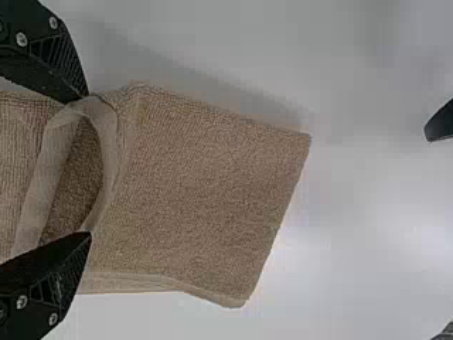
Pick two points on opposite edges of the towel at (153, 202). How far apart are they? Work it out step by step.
Actual span ≈ 20.2 cm
Edge pixels: (23, 162), (272, 240)
Span in the image = √((272 - 23)² + (240 - 162)²) = 261 px
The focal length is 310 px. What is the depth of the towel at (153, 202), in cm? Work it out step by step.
Depth = focal length · actual span / span in the image = 310 · 20.2 / 261 = 24.0 cm
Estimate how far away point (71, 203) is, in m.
0.218
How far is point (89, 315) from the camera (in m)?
0.286
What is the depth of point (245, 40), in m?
0.217
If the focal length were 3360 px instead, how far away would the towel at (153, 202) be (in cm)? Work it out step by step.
Depth = focal length · actual span / span in the image = 3360 · 20.2 / 261 = 260.0 cm
